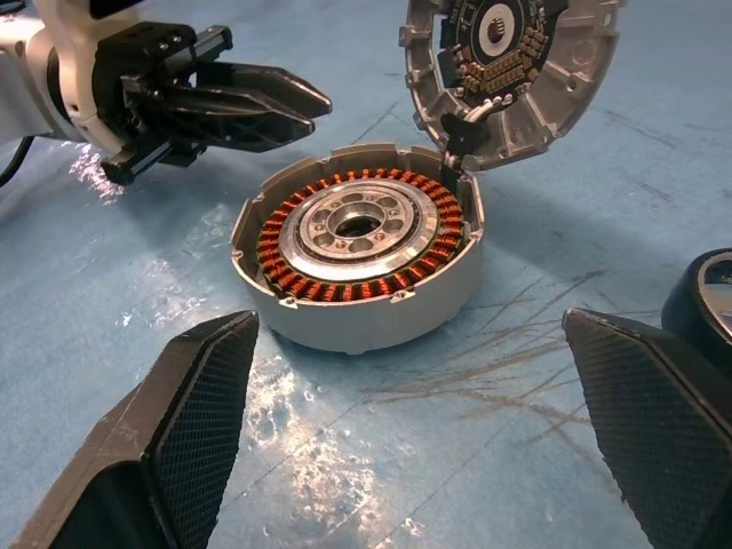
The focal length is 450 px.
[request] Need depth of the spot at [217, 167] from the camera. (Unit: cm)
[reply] 26.7
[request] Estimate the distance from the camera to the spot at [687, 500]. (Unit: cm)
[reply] 6.5
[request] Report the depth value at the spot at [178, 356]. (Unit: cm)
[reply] 7.5
